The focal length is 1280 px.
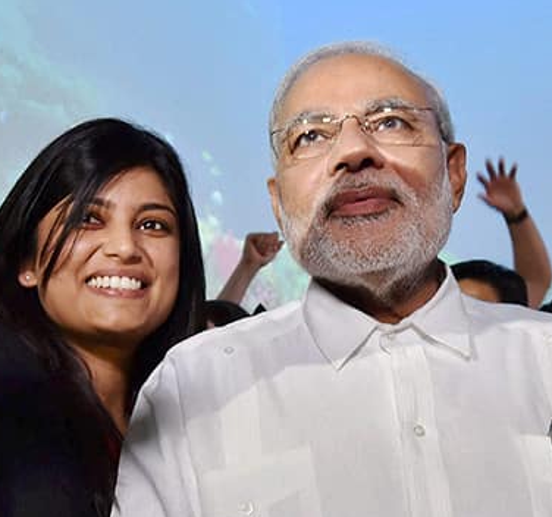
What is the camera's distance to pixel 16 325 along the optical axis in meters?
1.63

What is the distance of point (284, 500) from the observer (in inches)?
53.7

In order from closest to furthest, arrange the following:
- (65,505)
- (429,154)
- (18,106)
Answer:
1. (65,505)
2. (429,154)
3. (18,106)

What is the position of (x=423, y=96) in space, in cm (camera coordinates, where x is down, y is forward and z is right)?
(-20, 162, 19)

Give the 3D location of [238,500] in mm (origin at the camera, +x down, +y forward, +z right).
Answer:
(255, 1365, -40)

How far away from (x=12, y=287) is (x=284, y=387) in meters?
0.43

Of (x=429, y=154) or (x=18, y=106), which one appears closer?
(x=429, y=154)

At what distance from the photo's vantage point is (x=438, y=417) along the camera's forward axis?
1421 millimetres

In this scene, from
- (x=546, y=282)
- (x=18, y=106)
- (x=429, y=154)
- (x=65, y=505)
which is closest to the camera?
(x=65, y=505)

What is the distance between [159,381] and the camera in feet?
4.82

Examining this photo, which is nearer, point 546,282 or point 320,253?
point 320,253

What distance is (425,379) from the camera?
1456 millimetres

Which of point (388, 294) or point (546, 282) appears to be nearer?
point (388, 294)

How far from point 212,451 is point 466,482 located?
0.27 m

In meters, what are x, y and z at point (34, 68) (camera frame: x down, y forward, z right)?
(-0.71, 4.72, -0.90)

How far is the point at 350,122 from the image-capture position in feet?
5.11

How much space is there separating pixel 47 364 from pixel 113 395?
0.15 meters

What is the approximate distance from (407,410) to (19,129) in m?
3.40

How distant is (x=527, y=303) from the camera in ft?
10.5

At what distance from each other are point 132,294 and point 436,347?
1.30 ft

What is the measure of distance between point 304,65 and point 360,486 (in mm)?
568

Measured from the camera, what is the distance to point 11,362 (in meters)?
1.37

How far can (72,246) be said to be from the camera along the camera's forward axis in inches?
64.4
